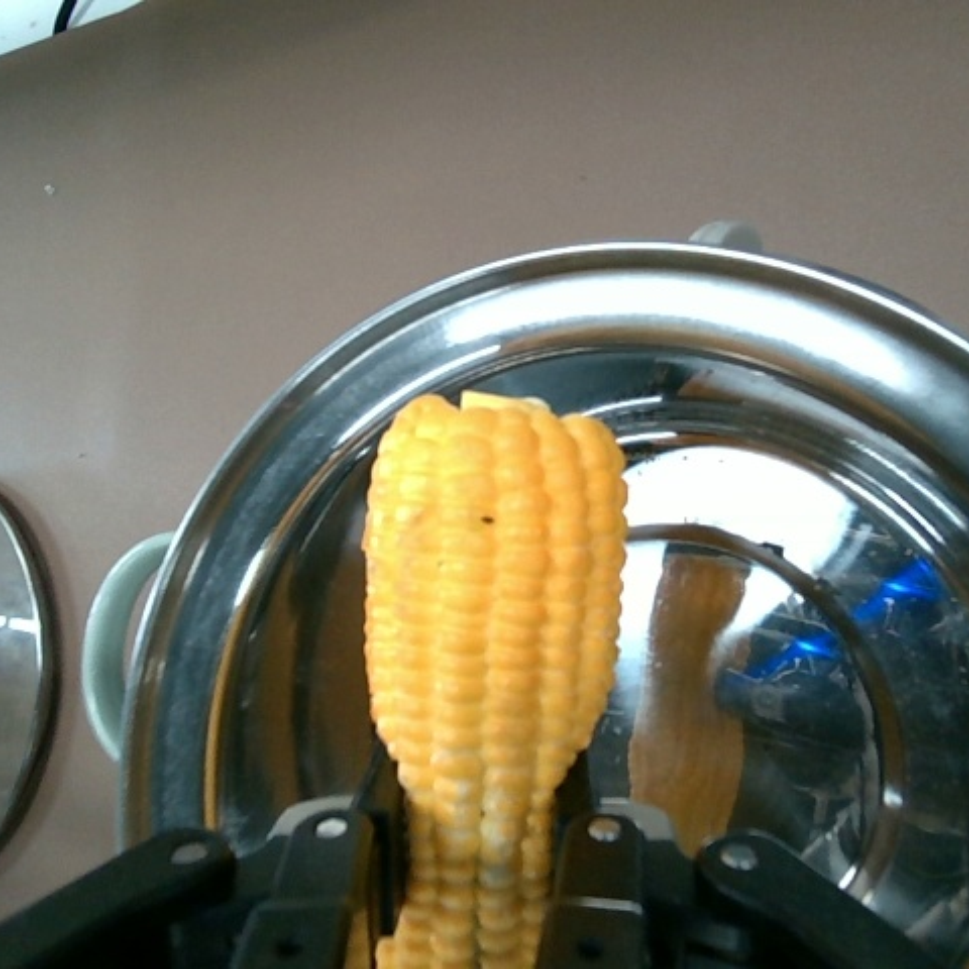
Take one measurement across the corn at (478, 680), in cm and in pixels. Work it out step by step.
Real span ≈ 4.1 cm
Edges: (370, 680), (612, 680)
Span in pixels = 612 - 370 = 242 px
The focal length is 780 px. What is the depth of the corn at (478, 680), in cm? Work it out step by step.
Depth = focal length × real span / span in pixels = 780 × 4.1 / 242 = 13.2 cm
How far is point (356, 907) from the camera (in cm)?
9.8
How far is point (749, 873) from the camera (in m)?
0.105
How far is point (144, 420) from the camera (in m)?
0.405
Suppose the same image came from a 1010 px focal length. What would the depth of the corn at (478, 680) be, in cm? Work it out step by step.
Depth = focal length × real span / span in pixels = 1010 × 4.1 / 242 = 17.1 cm
